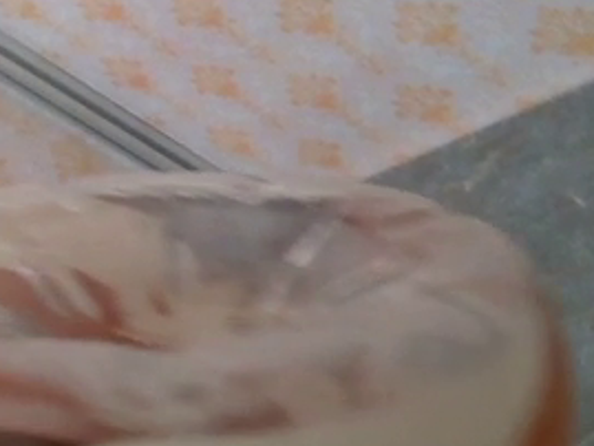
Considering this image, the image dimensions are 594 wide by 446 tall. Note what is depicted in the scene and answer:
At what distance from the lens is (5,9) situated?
2.587 ft

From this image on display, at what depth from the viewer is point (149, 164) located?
0.90 meters

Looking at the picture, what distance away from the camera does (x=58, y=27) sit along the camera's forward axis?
2.582ft

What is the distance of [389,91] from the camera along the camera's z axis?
72.1 cm

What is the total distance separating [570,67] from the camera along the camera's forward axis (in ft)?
2.08

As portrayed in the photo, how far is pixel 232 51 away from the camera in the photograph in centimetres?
74.0

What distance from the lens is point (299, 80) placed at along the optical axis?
746 mm

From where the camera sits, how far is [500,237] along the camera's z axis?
585 millimetres
